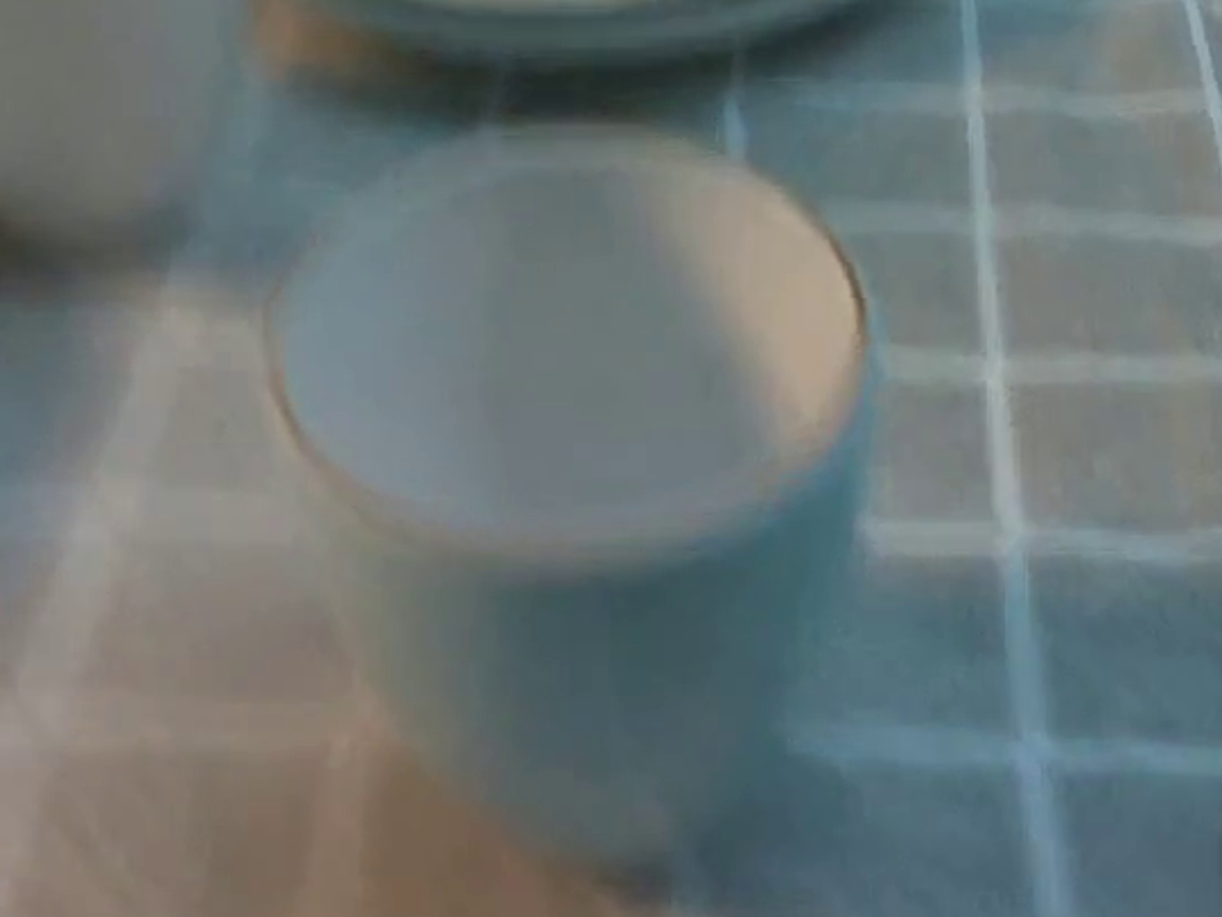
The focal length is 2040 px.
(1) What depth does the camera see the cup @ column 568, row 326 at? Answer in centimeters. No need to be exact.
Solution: 29 centimeters, roughly.
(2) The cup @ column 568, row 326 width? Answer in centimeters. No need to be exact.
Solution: 7 centimeters
